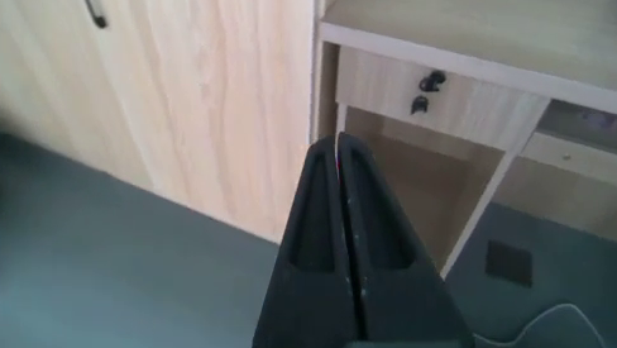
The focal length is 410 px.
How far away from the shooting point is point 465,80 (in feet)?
1.937

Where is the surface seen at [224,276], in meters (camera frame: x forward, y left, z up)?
(1.087, 0.220, -0.271)

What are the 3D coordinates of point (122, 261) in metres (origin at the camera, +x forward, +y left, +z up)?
(1.093, 0.496, -0.234)

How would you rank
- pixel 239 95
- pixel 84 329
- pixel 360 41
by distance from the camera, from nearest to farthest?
pixel 360 41 → pixel 239 95 → pixel 84 329

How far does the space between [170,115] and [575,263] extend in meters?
1.126

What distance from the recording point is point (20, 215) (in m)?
1.154

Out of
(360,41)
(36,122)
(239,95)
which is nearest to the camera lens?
(360,41)

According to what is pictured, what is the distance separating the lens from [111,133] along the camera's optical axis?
1005 millimetres

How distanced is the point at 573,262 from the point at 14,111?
1597 mm

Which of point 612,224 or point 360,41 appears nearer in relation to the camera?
point 360,41

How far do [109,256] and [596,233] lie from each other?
4.487 ft

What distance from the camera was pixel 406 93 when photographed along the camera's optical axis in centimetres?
63.8

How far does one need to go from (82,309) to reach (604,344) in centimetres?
127.5

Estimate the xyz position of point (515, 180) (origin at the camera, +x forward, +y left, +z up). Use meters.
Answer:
(1.199, -0.588, -0.019)

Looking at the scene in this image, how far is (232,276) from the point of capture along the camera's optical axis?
1.088 meters

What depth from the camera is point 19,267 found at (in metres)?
1.064

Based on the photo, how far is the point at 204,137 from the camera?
0.881m

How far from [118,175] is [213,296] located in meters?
0.434

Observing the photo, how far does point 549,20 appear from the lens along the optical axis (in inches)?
24.20

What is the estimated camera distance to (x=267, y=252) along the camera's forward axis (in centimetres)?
112.9

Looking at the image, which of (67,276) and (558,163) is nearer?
(558,163)

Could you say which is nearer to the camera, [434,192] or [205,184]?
[205,184]

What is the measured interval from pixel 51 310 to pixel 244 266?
0.483 metres
